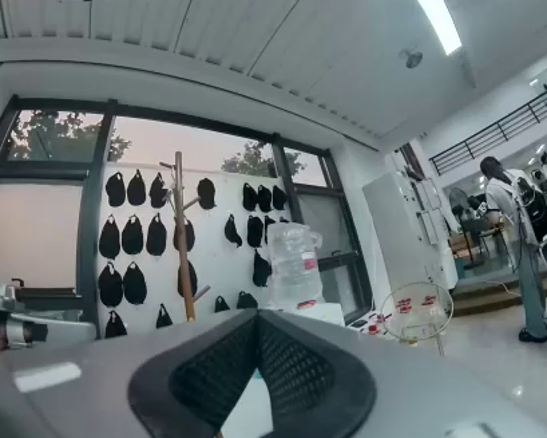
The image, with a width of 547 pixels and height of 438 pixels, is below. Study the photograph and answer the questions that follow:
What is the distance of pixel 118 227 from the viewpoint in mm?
1109

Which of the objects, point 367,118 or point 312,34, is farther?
point 367,118

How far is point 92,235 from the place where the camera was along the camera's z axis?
95.8 centimetres

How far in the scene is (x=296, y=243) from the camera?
110.9 cm

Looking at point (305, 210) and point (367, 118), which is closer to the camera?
point (305, 210)

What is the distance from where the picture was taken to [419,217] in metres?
2.19

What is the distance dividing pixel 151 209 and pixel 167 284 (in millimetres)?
534

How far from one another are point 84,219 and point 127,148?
65.7 centimetres

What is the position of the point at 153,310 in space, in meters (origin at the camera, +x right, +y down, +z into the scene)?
(-0.759, 0.589, 1.102)

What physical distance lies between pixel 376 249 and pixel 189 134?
2.33 m

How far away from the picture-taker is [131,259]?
111.7 centimetres

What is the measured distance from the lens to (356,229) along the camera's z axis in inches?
96.06

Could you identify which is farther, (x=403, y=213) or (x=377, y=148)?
(x=377, y=148)

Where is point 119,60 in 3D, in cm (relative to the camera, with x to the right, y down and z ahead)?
(-115.2, -119.9, 103.1)

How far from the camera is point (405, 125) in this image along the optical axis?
2874 millimetres

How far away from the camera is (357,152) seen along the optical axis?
2736 mm

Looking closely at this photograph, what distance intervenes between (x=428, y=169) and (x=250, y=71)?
7.45 metres

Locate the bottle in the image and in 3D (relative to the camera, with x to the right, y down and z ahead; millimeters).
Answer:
(293,256), at (109, 203, 1080)
